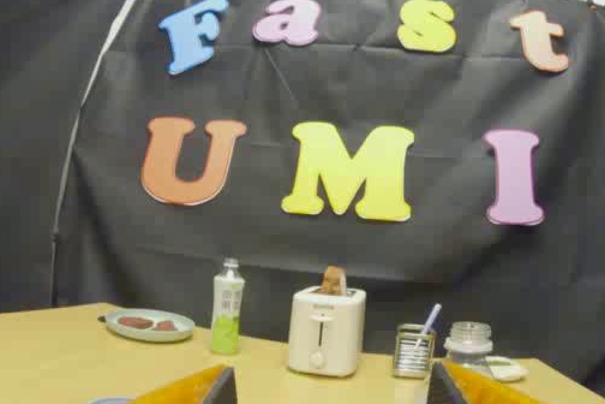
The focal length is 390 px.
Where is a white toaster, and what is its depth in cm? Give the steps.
Pixel: (324, 315)
Edge pixels: (290, 329), (363, 333)
Size in the image = sqrt((363 - 290)^2 + (333 - 329)^2) = 73 px
Actual size ≈ 13.0 cm
Distance from the camera = focal length * actual size / size in the image = 390 * 13.0 / 73 = 69.5 cm
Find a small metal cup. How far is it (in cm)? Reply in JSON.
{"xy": [415, 345], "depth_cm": 68.2}
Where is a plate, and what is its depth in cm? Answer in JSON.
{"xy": [138, 330], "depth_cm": 67.5}
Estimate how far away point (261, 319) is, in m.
0.958
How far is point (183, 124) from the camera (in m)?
1.099
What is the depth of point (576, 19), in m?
0.997
